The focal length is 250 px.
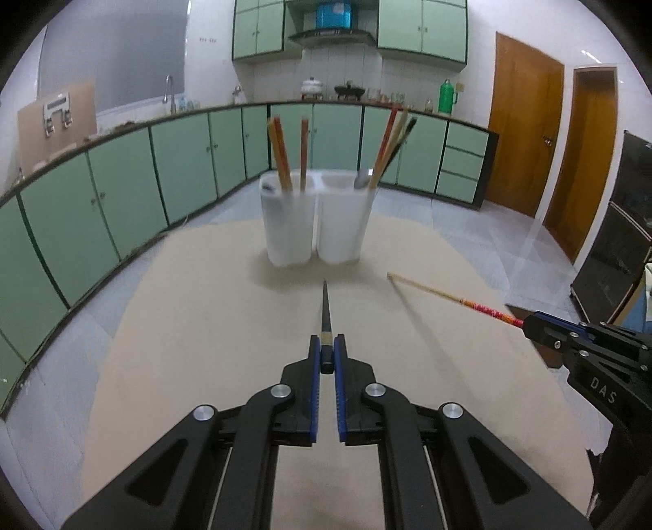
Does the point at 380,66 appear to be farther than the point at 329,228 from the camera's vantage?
Yes

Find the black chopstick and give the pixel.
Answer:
(324, 307)

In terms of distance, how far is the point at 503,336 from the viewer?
27.0cm

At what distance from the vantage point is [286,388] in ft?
0.26

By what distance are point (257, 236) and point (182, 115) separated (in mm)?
1435

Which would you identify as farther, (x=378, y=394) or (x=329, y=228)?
(x=329, y=228)

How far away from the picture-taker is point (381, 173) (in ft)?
0.94

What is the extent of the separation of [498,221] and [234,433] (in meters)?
2.46

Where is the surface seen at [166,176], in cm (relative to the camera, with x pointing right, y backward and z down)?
(-99.4, -124.4, -63.0)

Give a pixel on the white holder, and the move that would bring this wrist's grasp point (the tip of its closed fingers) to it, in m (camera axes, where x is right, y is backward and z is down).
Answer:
(341, 221), offset (0.021, -0.194, -0.108)

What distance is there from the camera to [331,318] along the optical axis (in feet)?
0.96

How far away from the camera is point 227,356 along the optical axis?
0.24 meters

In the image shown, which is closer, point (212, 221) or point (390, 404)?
point (390, 404)

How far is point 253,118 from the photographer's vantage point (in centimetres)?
185.0

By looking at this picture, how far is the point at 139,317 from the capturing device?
0.27 metres

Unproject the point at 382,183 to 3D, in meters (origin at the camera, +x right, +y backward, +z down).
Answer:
(0.524, -2.135, -0.852)

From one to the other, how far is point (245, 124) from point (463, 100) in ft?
6.92

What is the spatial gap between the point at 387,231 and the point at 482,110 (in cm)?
248.9

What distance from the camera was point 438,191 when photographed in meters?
1.98
